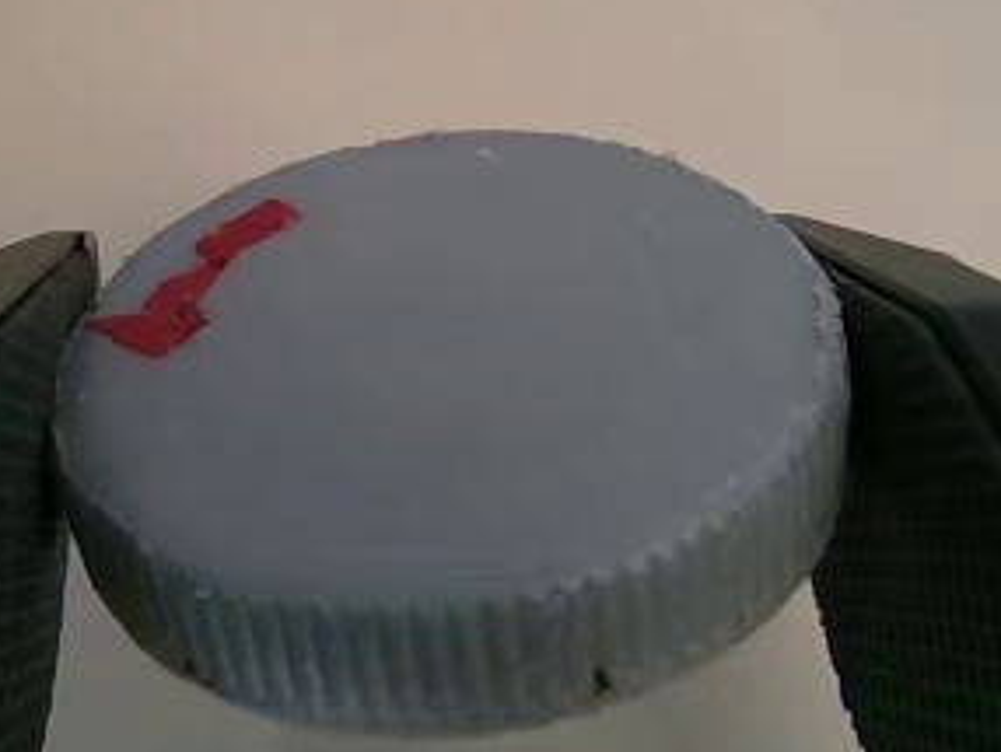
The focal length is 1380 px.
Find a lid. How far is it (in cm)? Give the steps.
Position in the image: (460, 417)
Opposite edges: (57, 433), (845, 433)
Size in the image = 845 - 57 = 788 px
Real size: about 4.4 cm
Depth = focal length * real size / size in the image = 1380 * 4.4 / 788 = 7.7 cm
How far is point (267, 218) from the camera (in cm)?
9.5
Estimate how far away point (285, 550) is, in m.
0.070
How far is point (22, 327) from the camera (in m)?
0.082
